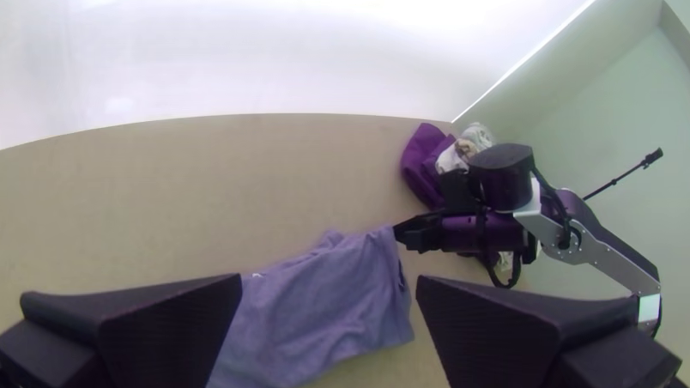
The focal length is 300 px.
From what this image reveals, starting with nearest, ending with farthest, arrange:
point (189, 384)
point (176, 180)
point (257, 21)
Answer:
point (189, 384)
point (176, 180)
point (257, 21)

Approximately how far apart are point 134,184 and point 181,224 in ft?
0.304

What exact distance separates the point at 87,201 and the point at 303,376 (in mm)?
367

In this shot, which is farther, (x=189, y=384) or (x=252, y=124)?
(x=252, y=124)

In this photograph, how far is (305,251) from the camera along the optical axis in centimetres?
42.2

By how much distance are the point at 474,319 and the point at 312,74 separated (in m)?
0.632

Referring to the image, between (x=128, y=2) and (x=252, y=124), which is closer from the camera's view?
(x=128, y=2)

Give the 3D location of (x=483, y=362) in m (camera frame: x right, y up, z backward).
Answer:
(0.038, -0.044, -0.064)

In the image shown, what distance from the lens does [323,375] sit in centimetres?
34.4

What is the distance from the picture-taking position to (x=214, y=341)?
3.16 inches

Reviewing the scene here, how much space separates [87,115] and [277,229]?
0.449 meters

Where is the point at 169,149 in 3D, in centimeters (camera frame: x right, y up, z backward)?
(-25.9, 6.9, -38.2)

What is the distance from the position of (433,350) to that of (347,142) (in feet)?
1.376

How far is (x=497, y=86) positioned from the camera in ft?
3.237

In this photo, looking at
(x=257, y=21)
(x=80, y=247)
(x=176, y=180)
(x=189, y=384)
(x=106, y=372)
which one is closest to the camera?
(x=106, y=372)

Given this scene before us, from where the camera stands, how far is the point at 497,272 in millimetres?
637

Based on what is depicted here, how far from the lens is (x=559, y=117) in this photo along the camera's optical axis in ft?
4.514

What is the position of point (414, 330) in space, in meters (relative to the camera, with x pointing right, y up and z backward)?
(0.119, -0.226, -0.447)

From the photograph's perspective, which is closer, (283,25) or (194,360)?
(194,360)

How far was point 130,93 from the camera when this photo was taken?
42.2 centimetres

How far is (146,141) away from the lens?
367mm

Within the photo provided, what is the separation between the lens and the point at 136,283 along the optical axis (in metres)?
0.280

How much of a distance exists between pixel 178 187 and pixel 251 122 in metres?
0.177
